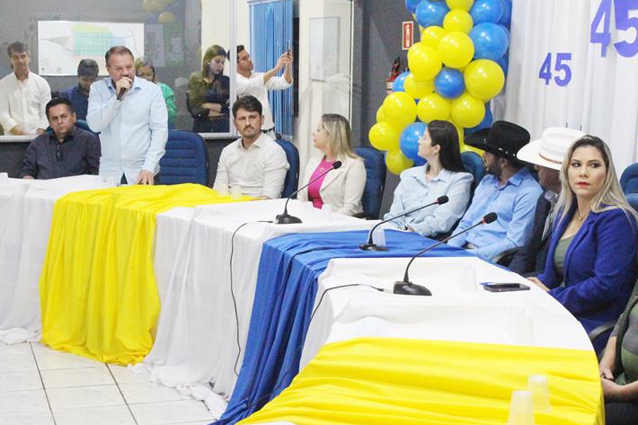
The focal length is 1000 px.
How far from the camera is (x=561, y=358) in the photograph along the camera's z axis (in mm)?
2342

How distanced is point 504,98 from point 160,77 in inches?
115

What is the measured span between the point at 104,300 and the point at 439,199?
2028 mm

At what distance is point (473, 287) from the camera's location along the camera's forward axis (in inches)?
123

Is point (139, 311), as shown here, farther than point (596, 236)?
Yes

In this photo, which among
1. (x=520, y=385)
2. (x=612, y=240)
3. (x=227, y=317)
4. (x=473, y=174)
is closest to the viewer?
(x=520, y=385)

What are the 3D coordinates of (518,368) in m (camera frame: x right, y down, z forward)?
(0.45, 0.35, 2.24)

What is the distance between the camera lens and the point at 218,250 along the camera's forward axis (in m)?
4.28

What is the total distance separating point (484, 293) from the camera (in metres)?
2.90

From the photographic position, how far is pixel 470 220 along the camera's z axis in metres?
4.71

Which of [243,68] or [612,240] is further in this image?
[243,68]

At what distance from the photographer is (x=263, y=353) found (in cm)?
364

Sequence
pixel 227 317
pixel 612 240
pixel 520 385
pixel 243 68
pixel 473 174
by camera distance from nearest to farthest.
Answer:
1. pixel 520 385
2. pixel 612 240
3. pixel 227 317
4. pixel 473 174
5. pixel 243 68

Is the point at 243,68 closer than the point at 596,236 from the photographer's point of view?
No

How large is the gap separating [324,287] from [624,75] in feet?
7.22

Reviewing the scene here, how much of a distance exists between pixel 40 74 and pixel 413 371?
5.74 m

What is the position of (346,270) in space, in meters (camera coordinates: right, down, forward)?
(0.09, 0.19, 3.28)

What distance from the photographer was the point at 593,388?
2146 millimetres

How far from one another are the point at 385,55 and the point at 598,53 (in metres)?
2.75

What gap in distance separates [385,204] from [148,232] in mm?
3020

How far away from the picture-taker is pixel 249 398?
11.9 feet

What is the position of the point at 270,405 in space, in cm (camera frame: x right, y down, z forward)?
(-10, 40, 205)

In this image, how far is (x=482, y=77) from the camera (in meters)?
5.24
